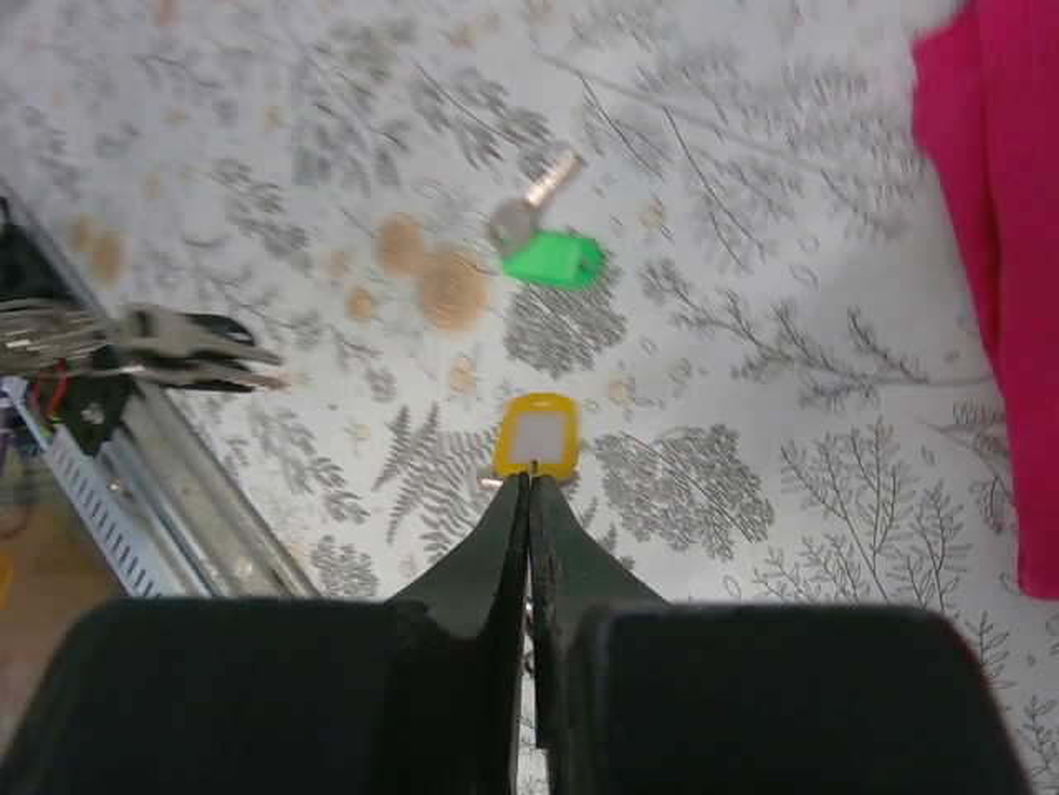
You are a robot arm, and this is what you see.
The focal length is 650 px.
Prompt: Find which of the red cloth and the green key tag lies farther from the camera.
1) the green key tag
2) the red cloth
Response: 1) the green key tag

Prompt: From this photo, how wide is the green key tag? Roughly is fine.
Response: 2 cm

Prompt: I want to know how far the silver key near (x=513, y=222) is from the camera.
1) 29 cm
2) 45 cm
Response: 1) 29 cm

